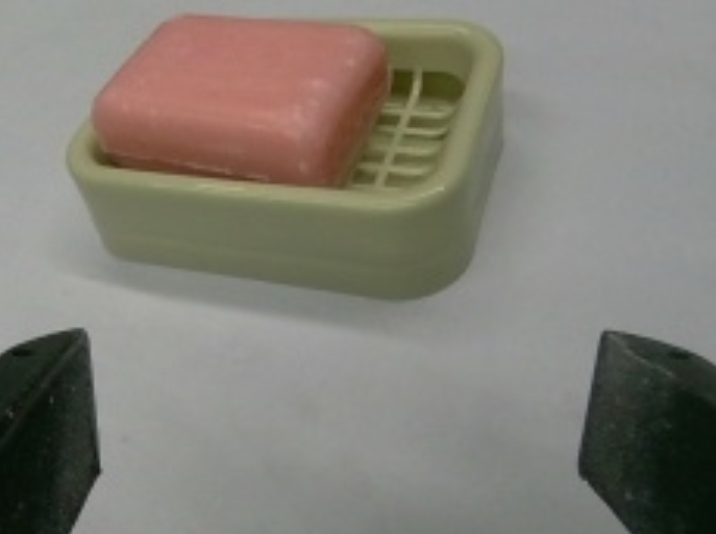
<question>Work out how long the pink soap bar @ (245, 98) is. Give it in cm.</question>
<answer>About 7.8 centimeters.</answer>
<question>The pink soap bar @ (245, 98) — depth, in cm?</question>
<answer>Its depth is about 18.2 centimeters.</answer>
